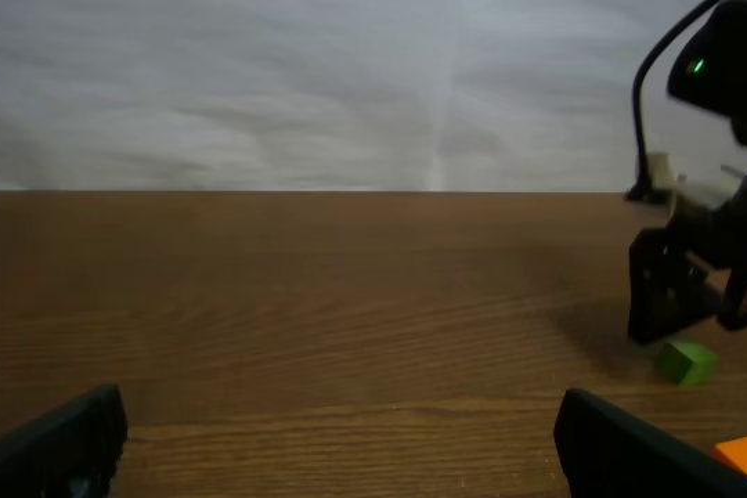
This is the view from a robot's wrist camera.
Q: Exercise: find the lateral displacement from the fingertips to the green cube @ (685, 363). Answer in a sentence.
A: Relative to the jaws, the side-to-side position of the green cube @ (685, 363) is 27.0cm to the right.
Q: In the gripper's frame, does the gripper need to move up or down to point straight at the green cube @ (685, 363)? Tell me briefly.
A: Move the gripper down.
